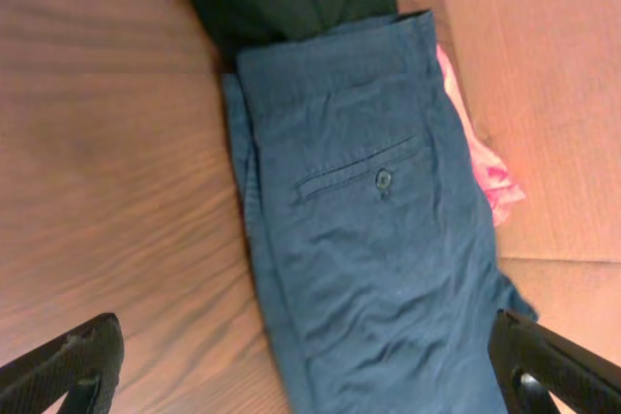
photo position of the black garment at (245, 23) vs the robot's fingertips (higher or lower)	higher
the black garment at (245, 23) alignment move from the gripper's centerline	left: 0.04 meters, up: 0.08 meters
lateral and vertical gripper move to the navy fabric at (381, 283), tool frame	right: 0.06 meters, down: 0.11 meters
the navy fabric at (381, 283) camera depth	0.29 meters
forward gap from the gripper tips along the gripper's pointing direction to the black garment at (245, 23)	0.21 meters
